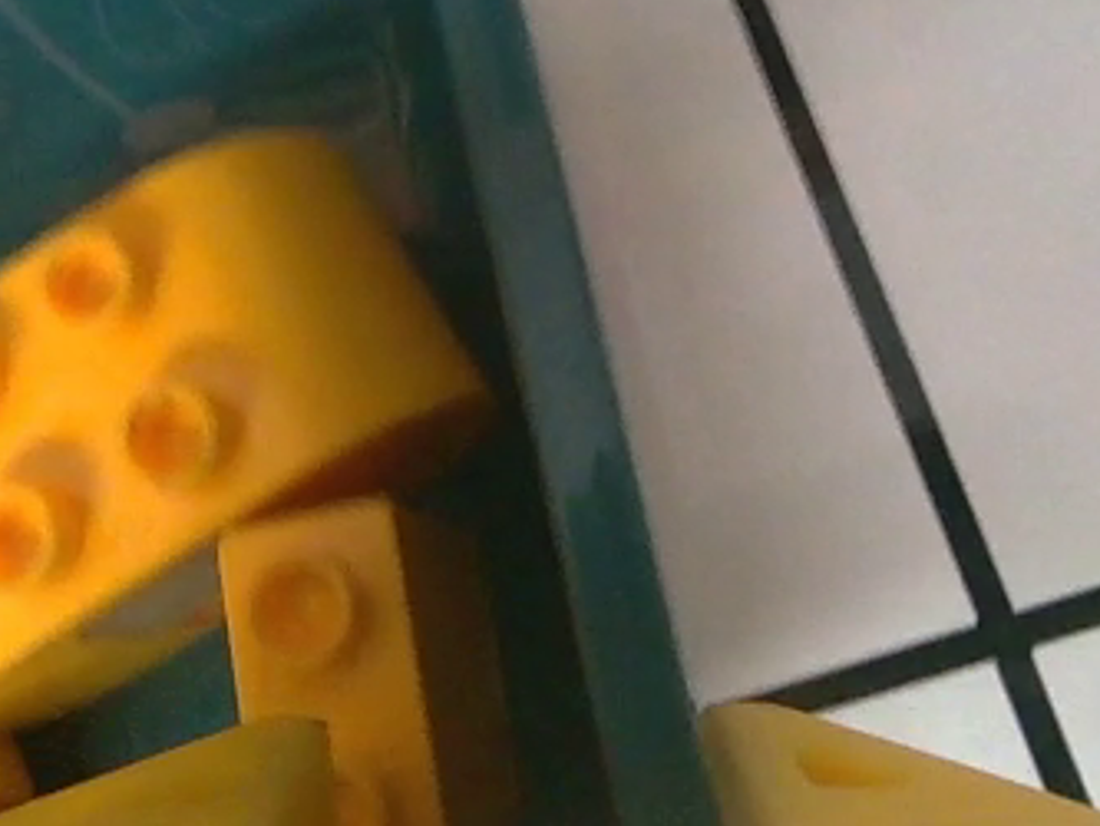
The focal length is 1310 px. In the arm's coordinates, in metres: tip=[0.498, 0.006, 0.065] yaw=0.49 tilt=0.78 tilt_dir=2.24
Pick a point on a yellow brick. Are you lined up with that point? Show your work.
Yellow brick: pixel (226, 348)
Where the gripper would land if it went straight down: (577, 757)
Gap right in the image ≈ -0.027 m
Gap up in the image ≈ 0.036 m
Image right, in the arm's axes = (cos(yaw), sin(yaw)) = (cos(0.49), sin(0.49)) = (0.882, 0.471)
Image up, in the arm's axes = (-sin(yaw), cos(yaw)) = (-0.471, 0.882)
Move = gap right · image right + gap up · image up = -0.027 · (0.882, 0.471) + 0.036 · (-0.471, 0.882) = (-0.041, 0.019) m
Goal = tip + move = (0.498, 0.006) + (-0.041, 0.019) = (0.457, 0.025) m
Distance to move = √((-0.041)² + 0.019²) = 0.045 m
Lined up (within 0.02 m)? 0.045 ≥ 0.02, so no
